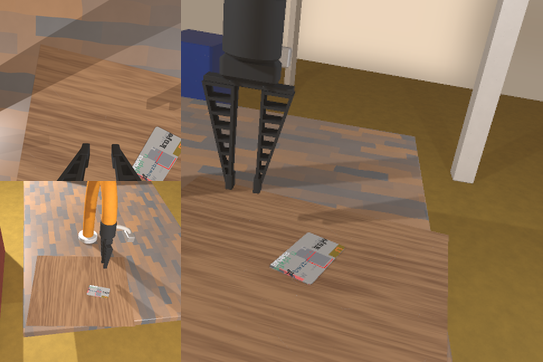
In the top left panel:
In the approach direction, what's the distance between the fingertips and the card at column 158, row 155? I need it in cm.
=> 5.2 centimetres in the pointing direction.
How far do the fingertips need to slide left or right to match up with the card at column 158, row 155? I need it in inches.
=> Roughly 3.5 inches right for the card at column 158, row 155.
